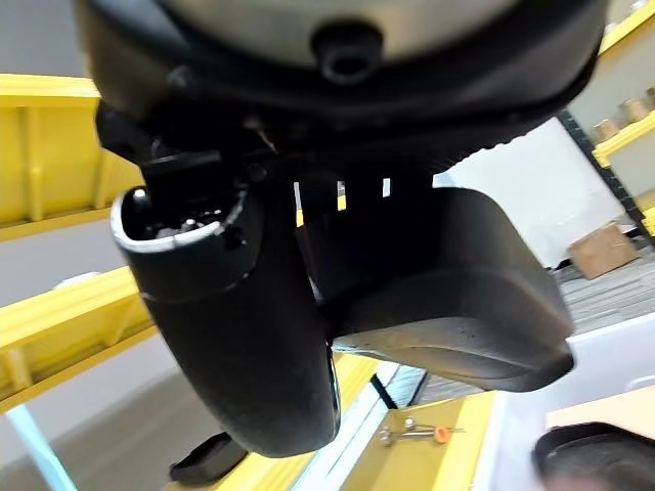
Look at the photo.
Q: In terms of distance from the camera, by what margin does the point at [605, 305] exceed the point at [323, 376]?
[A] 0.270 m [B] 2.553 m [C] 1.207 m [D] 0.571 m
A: C
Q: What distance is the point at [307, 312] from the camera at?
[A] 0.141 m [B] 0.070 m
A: B
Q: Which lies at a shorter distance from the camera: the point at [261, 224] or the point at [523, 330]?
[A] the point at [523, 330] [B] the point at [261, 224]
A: B
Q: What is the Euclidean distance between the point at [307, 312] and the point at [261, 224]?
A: 0.023 m
